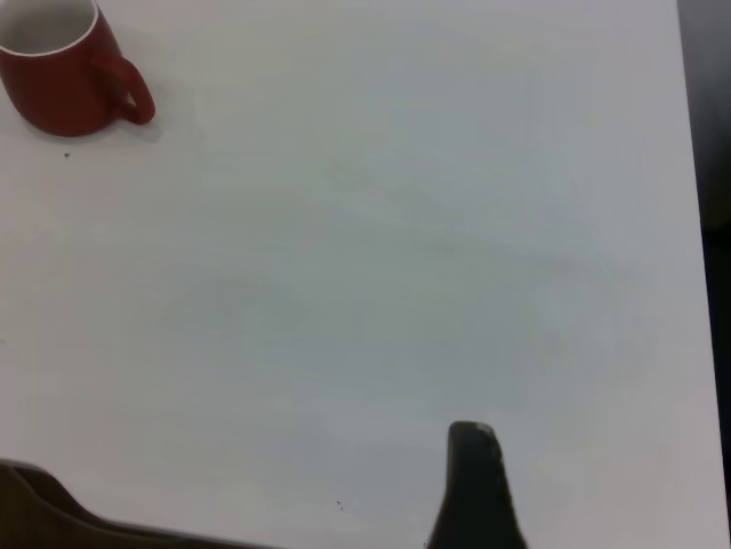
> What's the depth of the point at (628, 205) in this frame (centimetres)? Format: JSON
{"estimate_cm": 57.9}
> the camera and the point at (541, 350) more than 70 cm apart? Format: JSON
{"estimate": false}
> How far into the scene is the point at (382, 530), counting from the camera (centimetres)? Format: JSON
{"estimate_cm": 44.8}
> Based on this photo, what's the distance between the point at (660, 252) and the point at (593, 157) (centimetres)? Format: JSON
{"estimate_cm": 10.2}
